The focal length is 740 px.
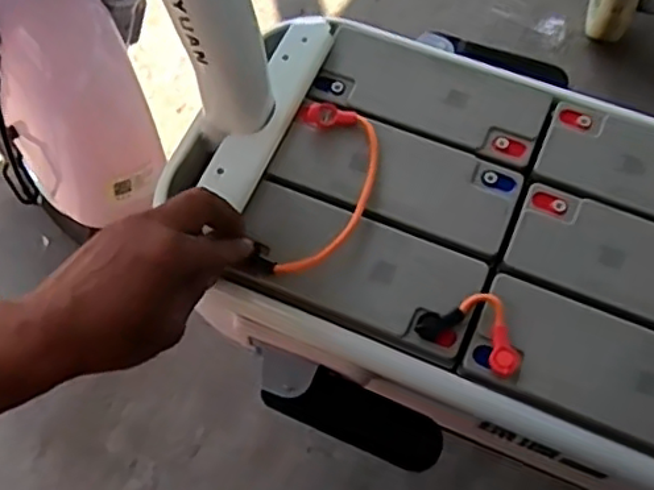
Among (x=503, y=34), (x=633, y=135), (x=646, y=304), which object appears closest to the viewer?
(x=646, y=304)

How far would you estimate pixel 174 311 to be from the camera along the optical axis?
0.422 meters

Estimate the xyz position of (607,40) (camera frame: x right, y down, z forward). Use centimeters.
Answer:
(35.7, -26.2, 94.8)

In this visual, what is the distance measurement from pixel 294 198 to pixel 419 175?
0.087 meters

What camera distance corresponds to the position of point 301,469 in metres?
0.678

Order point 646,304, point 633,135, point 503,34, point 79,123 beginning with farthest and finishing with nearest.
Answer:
point 503,34, point 79,123, point 633,135, point 646,304

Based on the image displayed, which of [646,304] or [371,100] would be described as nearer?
[646,304]

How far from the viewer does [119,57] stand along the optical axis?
57.7 centimetres

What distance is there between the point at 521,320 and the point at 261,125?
0.905ft

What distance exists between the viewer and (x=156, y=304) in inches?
15.91

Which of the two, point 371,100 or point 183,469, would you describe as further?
point 183,469

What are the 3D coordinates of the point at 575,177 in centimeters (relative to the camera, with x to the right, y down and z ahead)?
(17.1, -4.7, 51.1)

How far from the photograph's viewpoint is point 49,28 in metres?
0.538

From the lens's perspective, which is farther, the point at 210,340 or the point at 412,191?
the point at 210,340

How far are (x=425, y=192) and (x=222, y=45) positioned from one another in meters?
0.166

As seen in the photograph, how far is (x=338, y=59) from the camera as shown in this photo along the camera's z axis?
54.3cm

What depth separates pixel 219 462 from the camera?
2.242ft

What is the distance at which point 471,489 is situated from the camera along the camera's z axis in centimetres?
67.8

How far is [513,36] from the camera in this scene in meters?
0.995

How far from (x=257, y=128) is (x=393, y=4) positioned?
57.8 cm

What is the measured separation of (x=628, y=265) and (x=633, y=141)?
98 mm

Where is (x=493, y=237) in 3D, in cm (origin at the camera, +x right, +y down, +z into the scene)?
(11.1, -0.5, 49.1)

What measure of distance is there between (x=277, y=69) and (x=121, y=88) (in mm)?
142
